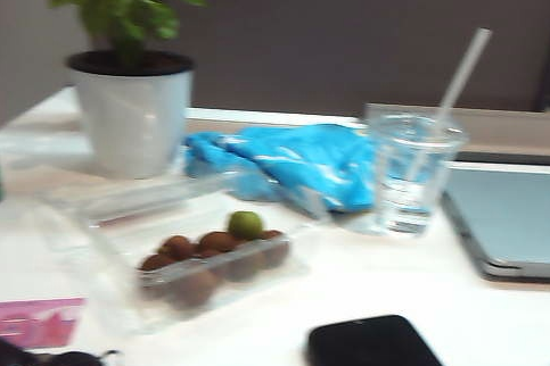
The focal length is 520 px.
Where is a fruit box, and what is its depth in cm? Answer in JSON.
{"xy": [126, 222], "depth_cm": 50.9}
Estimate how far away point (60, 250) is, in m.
0.456
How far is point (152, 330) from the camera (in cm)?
36.9
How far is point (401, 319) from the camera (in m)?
0.380
